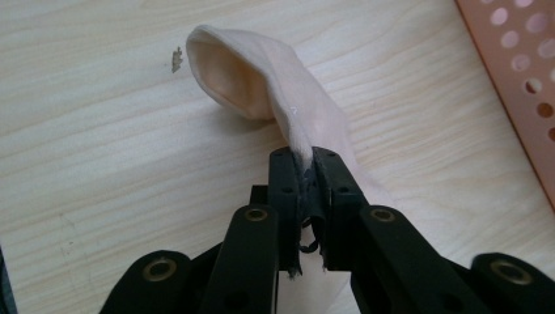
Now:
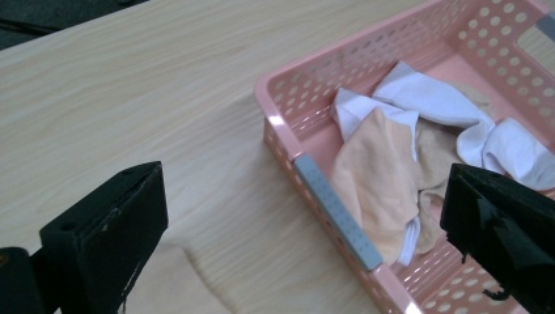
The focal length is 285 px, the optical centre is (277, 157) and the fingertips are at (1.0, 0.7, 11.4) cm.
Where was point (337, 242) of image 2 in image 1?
[527, 141]
